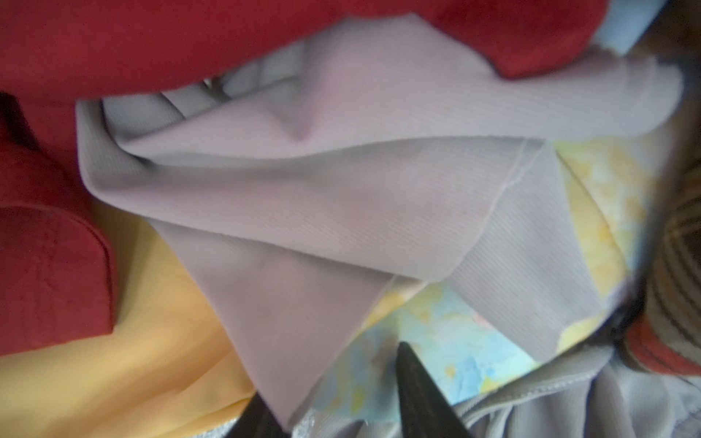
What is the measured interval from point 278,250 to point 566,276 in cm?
8.3

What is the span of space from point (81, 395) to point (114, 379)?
0.049 feet

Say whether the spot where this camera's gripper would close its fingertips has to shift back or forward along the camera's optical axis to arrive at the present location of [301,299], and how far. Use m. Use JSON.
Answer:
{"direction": "back", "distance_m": 0.018}

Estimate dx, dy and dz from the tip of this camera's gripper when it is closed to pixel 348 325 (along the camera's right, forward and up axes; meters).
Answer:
(0.001, -0.025, 0.022)

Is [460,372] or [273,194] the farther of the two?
[460,372]

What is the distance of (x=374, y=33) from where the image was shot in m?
0.057

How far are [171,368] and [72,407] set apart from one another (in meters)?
0.045

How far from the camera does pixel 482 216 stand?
61 mm

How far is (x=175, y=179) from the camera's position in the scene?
0.089 metres

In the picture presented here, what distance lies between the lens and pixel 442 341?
0.096 meters

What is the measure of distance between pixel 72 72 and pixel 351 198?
88 mm

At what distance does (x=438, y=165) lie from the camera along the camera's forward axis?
6.3 centimetres

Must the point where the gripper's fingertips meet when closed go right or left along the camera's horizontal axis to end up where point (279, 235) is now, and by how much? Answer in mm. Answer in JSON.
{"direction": "left", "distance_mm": 20}

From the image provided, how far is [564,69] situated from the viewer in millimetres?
51

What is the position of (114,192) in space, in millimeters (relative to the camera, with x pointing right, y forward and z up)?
(-82, 86, 7)

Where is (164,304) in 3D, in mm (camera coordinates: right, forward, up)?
(-87, 117, -40)

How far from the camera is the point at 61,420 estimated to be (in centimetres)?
11.0

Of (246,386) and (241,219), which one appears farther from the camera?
(246,386)

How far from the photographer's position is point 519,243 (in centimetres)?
6.5

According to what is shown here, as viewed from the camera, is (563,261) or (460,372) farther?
(460,372)

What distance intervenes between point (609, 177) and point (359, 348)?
9.3 cm

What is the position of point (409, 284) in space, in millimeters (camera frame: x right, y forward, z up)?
(19, 77, -20)

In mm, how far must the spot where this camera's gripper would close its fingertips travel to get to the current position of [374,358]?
11

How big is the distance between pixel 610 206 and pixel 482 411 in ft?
0.278

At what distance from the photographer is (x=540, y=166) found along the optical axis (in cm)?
6.1
